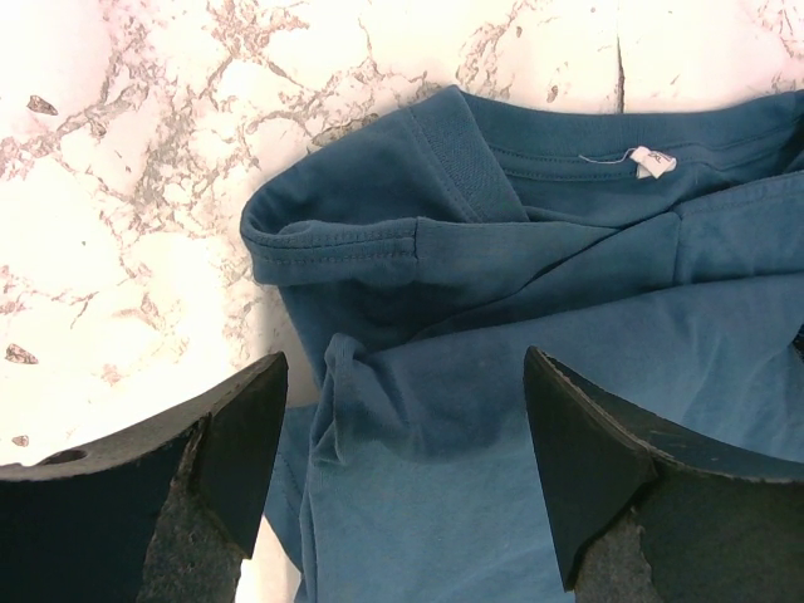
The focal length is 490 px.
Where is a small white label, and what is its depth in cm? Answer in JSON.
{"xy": [651, 162], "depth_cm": 19.5}
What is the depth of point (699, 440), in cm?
8.4
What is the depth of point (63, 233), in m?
0.177
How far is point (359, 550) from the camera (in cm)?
17.6
